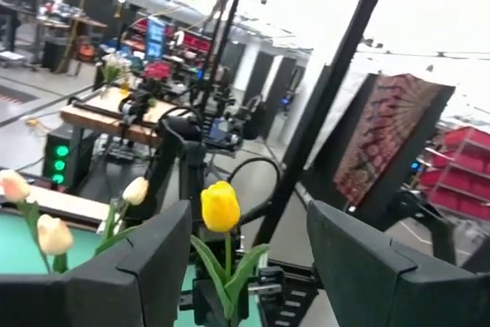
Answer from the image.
1. how much further forward from the gripper tips to the green leaf near <249, 261>
Give it in cm.
20.3
2. How far do I need to slide sideways to line up with the yellow tulip near <220, 208>? Give it in cm.
1.5 to the left
3. how much further forward from the gripper tips to the yellow tulip near <220, 208>
Give it in cm.
14.5
4. Which vertical adjustment, up or down in the camera picture, aims the jaws straight at the green leaf near <249, 261>?
down
